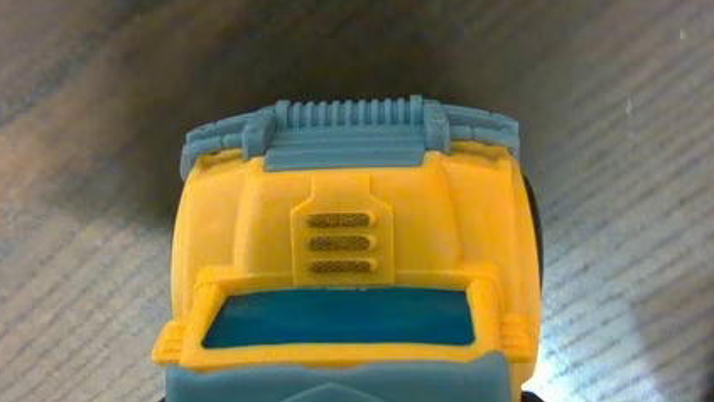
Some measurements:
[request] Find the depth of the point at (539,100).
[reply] Close to 0.111 m.
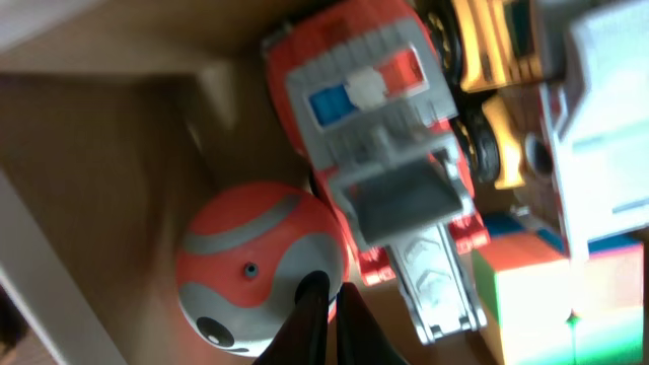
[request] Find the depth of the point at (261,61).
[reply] Close to 0.147 m.
